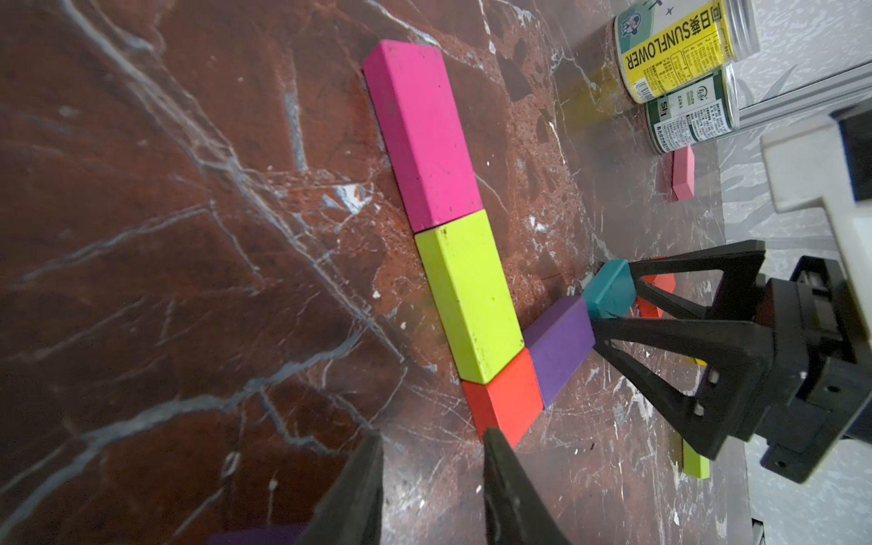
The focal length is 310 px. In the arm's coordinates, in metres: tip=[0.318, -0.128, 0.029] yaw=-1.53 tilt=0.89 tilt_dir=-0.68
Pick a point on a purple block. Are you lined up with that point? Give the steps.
Purple block: pixel (558, 337)
Spot straight below the gripper: (400, 428)
Gap right in the picture ~ 0.082 m
Gap up in the picture ~ 0.029 m
Picture right, in the arm's axes = (cos(yaw), sin(yaw)) = (cos(-1.53), sin(-1.53)) = (0.041, -0.999)
Picture up, in the arm's axes = (-sin(yaw), cos(yaw)) = (0.999, 0.041)
Move = gap right * picture right + gap up * picture up = 0.082 * (0.041, -0.999) + 0.029 * (0.999, 0.041) = (0.032, -0.081) m
Target = tip + move = (0.318, -0.128) + (0.032, -0.081) = (0.350, -0.209) m
Length of the move = sqrt(0.032**2 + (-0.081)**2) = 0.087 m
Lined up (within 0.02 m)? 0.087 >= 0.02, so no
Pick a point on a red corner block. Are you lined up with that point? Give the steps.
Red corner block: pixel (504, 402)
Spot straight below the gripper: (400, 428)
Gap right in the picture ~ 0.039 m
Gap up in the picture ~ 0.006 m
Picture right, in the arm's axes = (cos(yaw), sin(yaw)) = (cos(-1.53), sin(-1.53)) = (0.041, -0.999)
Picture up, in the arm's axes = (-sin(yaw), cos(yaw)) = (0.999, 0.041)
Move = gap right * picture right + gap up * picture up = 0.039 * (0.041, -0.999) + 0.006 * (0.999, 0.041) = (0.008, -0.039) m
Target = tip + move = (0.318, -0.128) + (0.008, -0.039) = (0.326, -0.167) m
Length of the move = sqrt(0.008**2 + (-0.039)**2) = 0.040 m
Lined up (within 0.02 m)? 0.040 >= 0.02, so no
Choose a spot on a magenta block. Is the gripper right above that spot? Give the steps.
Magenta block: pixel (404, 69)
Spot straight below the gripper: (400, 428)
Gap right in the picture ~ -0.013 m
Gap up in the picture ~ 0.117 m
Picture right, in the arm's axes = (cos(yaw), sin(yaw)) = (cos(-1.53), sin(-1.53)) = (0.041, -0.999)
Picture up, in the arm's axes = (-sin(yaw), cos(yaw)) = (0.999, 0.041)
Move = gap right * picture right + gap up * picture up = -0.013 * (0.041, -0.999) + 0.117 * (0.999, 0.041) = (0.116, 0.018) m
Target = tip + move = (0.318, -0.128) + (0.116, 0.018) = (0.434, -0.110) m
Length of the move = sqrt(0.116**2 + 0.018**2) = 0.117 m
Lined up (within 0.02 m)? 0.117 >= 0.02, so no
